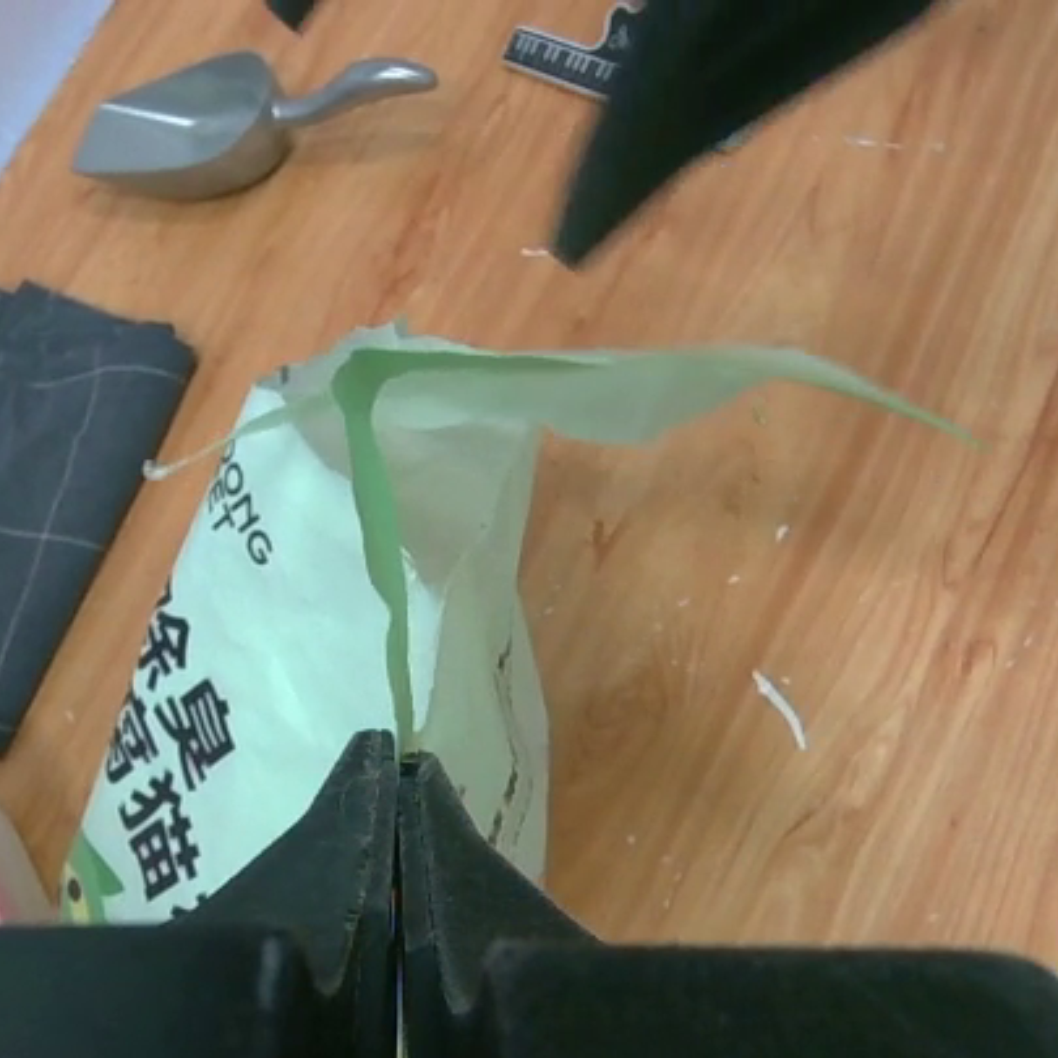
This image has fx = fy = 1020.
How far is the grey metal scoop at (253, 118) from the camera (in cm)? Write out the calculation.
Physical span ≈ 6.9 cm
Endpoints: (230, 57), (273, 172)
Apparent span = sqrt((273 - 230)^2 + (172 - 57)^2) = 123 px
Distance = focal length * physical span / apparent span = 1020 * 6.9 / 123 = 57.2 cm
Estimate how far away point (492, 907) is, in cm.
8.6
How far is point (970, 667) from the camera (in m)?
0.36
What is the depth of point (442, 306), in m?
0.50
